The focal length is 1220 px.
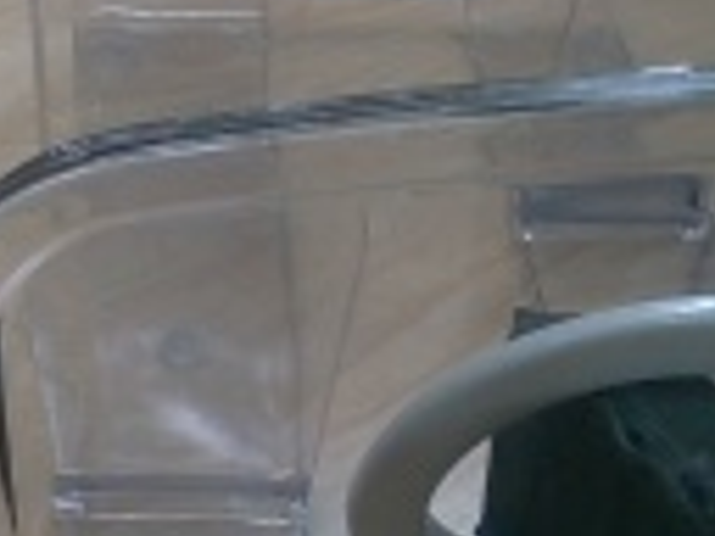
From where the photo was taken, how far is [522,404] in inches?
3.73

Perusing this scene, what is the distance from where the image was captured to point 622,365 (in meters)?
0.093

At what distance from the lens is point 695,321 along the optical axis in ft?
0.302

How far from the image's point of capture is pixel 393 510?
0.331 feet

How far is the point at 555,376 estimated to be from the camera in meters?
0.093

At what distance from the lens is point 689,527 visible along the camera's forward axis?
0.080 metres
